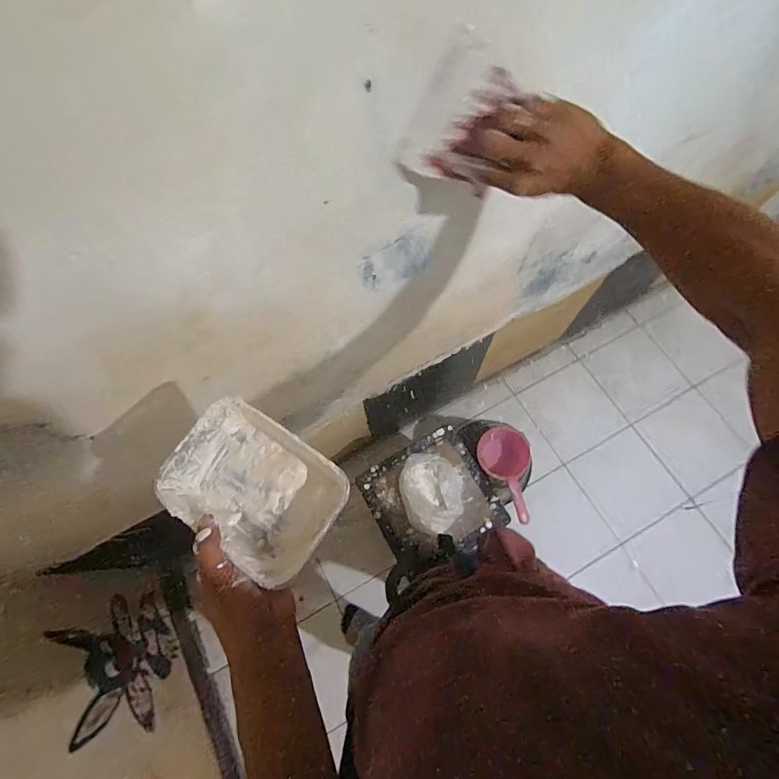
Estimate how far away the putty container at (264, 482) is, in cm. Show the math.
Edge pixels: (182, 438), (319, 544)
Actual size ~ 17.0 cm
Size in pixels = sqrt((319 - 182)**2 + (544 - 438)**2) = 173 px
Focal length ~ 410 px
Distance from the camera = focal length * actual size / size in pixels = 410 * 17.0 / 173 = 40.3 cm
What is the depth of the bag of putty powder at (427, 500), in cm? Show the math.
Edge pixels: (432, 453), (432, 537)
Actual size ~ 20.2 cm
Size in pixels = 537 - 453 = 84 px
Distance from the camera = focal length * actual size / size in pixels = 410 * 20.2 / 84 = 98.6 cm
